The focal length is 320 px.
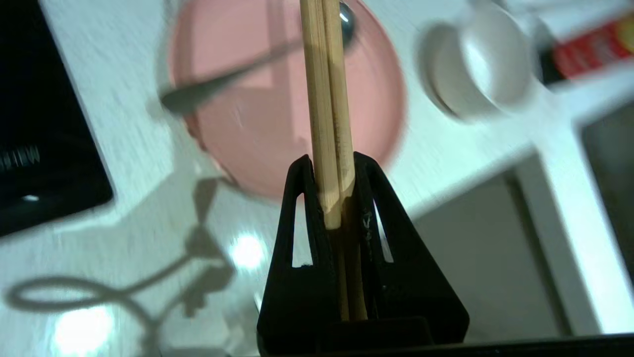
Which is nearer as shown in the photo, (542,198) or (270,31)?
(270,31)

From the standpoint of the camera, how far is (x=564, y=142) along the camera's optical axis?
0.42 metres

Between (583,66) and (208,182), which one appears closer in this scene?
(208,182)

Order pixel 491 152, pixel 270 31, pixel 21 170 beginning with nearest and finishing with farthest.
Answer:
pixel 21 170, pixel 270 31, pixel 491 152

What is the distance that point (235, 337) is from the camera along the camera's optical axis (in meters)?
0.23

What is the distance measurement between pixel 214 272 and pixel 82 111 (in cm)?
14.2

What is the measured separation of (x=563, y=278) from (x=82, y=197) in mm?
556

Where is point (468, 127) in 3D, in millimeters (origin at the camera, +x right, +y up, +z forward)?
(168, 61, 352)

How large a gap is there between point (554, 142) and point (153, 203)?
0.46 metres

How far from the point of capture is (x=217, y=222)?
23.9cm

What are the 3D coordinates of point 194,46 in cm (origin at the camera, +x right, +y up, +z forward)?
(-8.8, 9.9, 23.4)

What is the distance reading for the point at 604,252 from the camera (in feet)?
1.39

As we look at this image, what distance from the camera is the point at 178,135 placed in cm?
23.7

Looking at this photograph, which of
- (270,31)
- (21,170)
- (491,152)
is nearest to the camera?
(21,170)

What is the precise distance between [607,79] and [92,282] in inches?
26.94

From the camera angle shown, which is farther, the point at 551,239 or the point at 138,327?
the point at 551,239

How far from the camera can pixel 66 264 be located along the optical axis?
8.03 inches

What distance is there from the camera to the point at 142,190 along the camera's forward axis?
225mm

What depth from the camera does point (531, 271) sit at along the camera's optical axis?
0.49 metres

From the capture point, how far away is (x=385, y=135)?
0.28m

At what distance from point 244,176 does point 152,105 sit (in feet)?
0.28

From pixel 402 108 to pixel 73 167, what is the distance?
0.830ft

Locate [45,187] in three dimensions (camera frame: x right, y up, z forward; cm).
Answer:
(-16.7, -0.3, 19.8)
